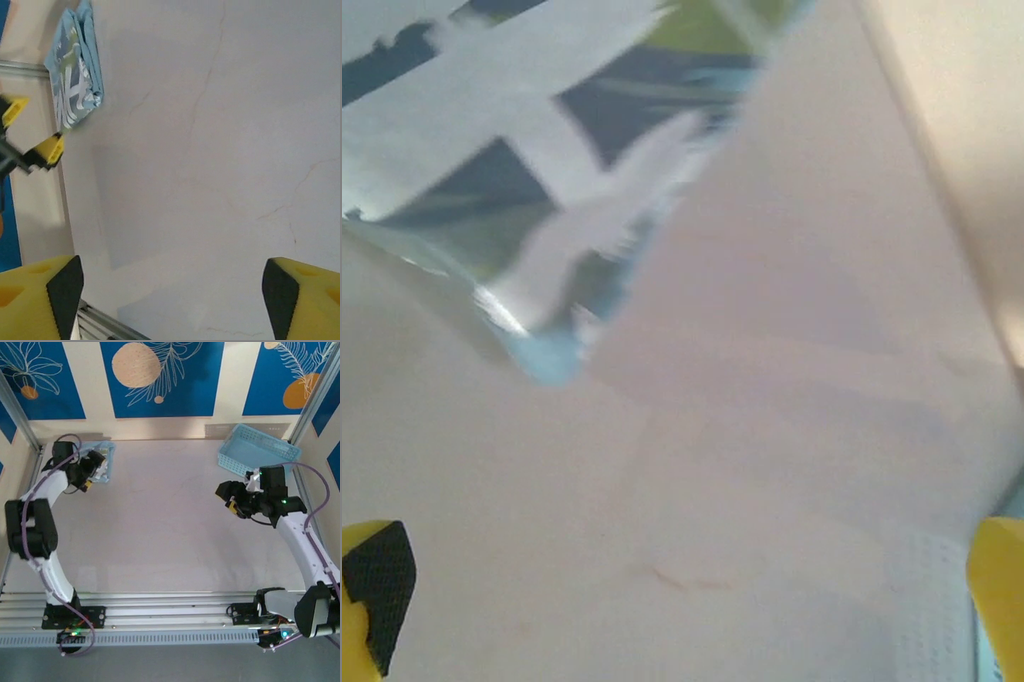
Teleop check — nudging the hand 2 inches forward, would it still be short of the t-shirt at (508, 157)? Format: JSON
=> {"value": true}
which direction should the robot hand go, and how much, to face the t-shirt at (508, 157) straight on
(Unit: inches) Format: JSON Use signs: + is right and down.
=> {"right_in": -1.7, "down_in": -2.1}
